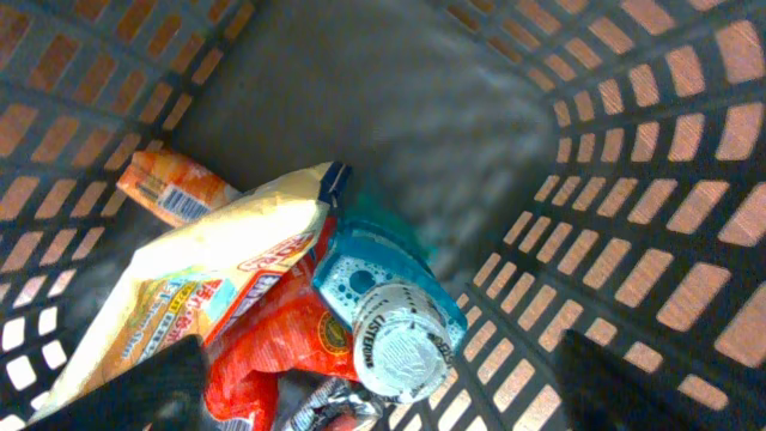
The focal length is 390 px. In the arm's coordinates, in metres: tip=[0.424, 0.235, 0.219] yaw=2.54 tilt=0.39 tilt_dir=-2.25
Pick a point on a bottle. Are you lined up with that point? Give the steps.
Bottle: at (384, 295)
Spot straight below the gripper: (379, 320)
Offset right in the image ≈ 0.002 m
Offset up in the image ≈ 0.004 m
Image right, in the arm's axes = (cos(yaw), sin(yaw)) = (cos(2.54), sin(2.54)) = (-0.824, 0.566)
Image up, in the arm's axes = (-sin(yaw), cos(yaw)) = (-0.566, -0.824)
Move = offset right × image right + offset up × image up = 0.002 × (-0.824, 0.566) + 0.004 × (-0.566, -0.824) = (-0.004, -0.002) m
Target = tip + move = (0.424, 0.235) + (-0.004, -0.002) = (0.420, 0.233) m
Distance to move = √((-0.004)² + (-0.002)²) = 0.004 m
Lined up (within 0.02 m)? 0.004 < 0.02, so yes
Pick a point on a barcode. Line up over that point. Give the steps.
Barcode: at (180, 202)
Spot straight below the gripper: (379, 320)
Offset right in the image ≈ -0.119 m
Offset up in the image ≈ 0.031 m
Image right, in the arm's axes = (cos(yaw), sin(yaw)) = (cos(2.54), sin(2.54)) = (-0.824, 0.566)
Image up, in the arm's axes = (-sin(yaw), cos(yaw)) = (-0.566, -0.824)
Move = offset right × image right + offset up × image up = -0.119 × (-0.824, 0.566) + 0.031 × (-0.566, -0.824) = (0.081, -0.093) m
Target = tip + move = (0.424, 0.235) + (0.081, -0.093) = (0.505, 0.142) m
Distance to move = √(0.081² + (-0.093)²) = 0.123 m
Already lined up (within 0.02 m)? 0.123 ≥ 0.02, so no
